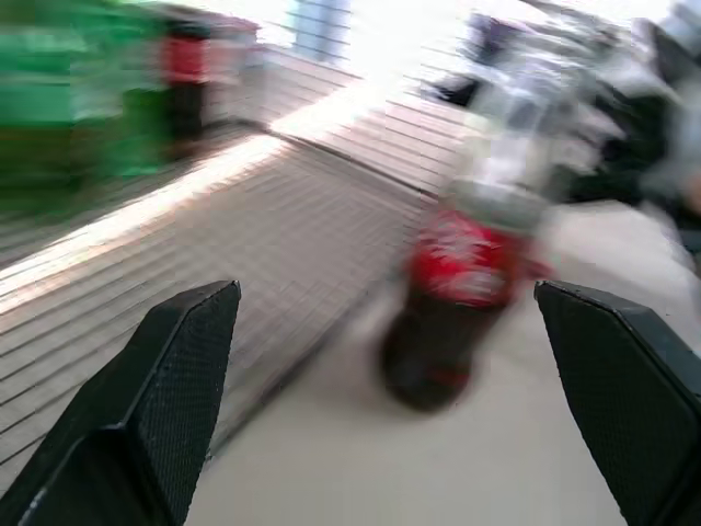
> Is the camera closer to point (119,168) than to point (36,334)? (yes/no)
no
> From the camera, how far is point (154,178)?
About 0.355 meters.
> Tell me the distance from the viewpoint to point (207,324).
0.081 meters.
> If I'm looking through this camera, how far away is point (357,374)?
Somewhere near 0.233 meters.
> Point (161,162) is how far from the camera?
0.365 meters from the camera.
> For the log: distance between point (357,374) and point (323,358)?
I get 0.020 meters.
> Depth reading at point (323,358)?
Roughly 0.237 meters.
